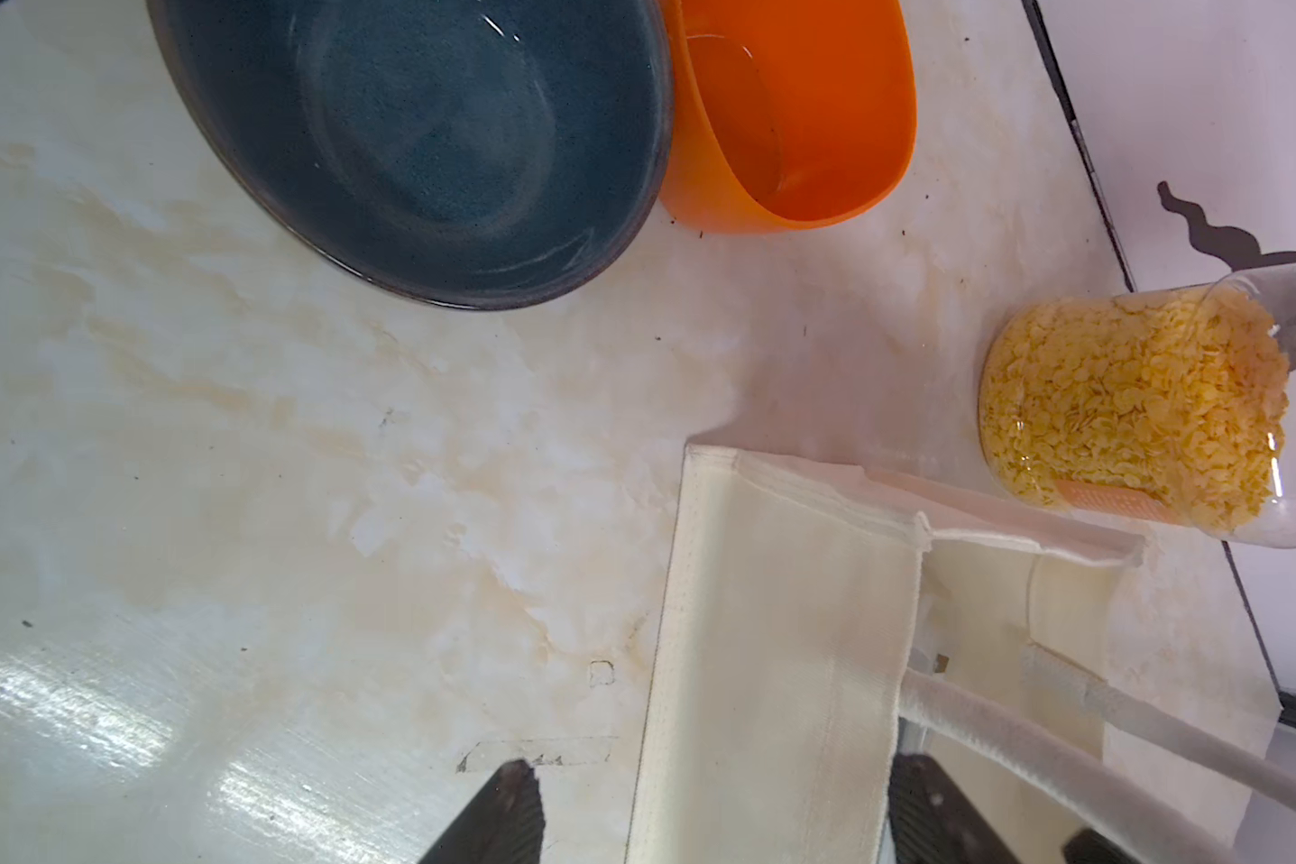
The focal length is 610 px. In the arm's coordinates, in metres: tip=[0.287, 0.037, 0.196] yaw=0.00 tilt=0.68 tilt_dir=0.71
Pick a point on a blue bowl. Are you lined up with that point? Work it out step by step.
Blue bowl: at (427, 91)
Spot straight below the gripper: (477, 571)
Offset right in the image ≈ -0.016 m
Offset up in the image ≈ 0.173 m
Image right, in the arm's axes = (cos(yaw), sin(yaw)) = (cos(0.00), sin(0.00)) = (1.000, 0.000)
Image up, in the arm's axes = (-sin(yaw), cos(yaw)) = (0.000, 1.000)
Move = offset right × image right + offset up × image up = -0.016 × (1.000, 0.000) + 0.173 × (0.000, 1.000) = (-0.016, 0.173) m
Goal = tip + move = (0.287, 0.037) + (-0.016, 0.173) = (0.271, 0.210) m
Length of the move = √((-0.016)² + 0.173²) = 0.174 m
Lined up (within 0.02 m)? 0.174 ≥ 0.02, so no
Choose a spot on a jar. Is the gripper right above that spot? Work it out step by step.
Jar: at (1263, 407)
Spot straight below the gripper: (477, 571)
Offset right in the image ≈ 0.337 m
Offset up in the image ≈ 0.063 m
Image right, in the arm's axes = (cos(yaw), sin(yaw)) = (cos(0.00), sin(0.00)) = (1.000, 0.000)
Image up, in the arm's axes = (-sin(yaw), cos(yaw)) = (0.000, 1.000)
Move = offset right × image right + offset up × image up = 0.337 × (1.000, 0.000) + 0.063 × (0.000, 1.000) = (0.337, 0.063) m
Goal = tip + move = (0.287, 0.037) + (0.337, 0.063) = (0.624, 0.100) m
Length of the move = √(0.337² + 0.063²) = 0.343 m
Lined up (within 0.02 m)? 0.343 ≥ 0.02, so no
